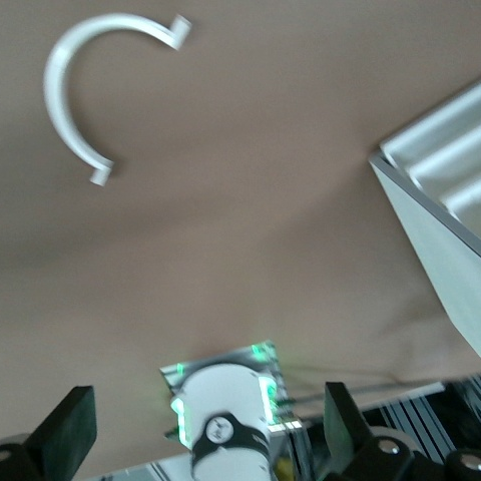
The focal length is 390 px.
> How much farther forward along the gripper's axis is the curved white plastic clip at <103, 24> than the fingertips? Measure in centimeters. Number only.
22.9
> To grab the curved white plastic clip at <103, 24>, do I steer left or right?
left
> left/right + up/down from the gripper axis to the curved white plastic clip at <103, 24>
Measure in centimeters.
11.8 to the left; 25.5 up
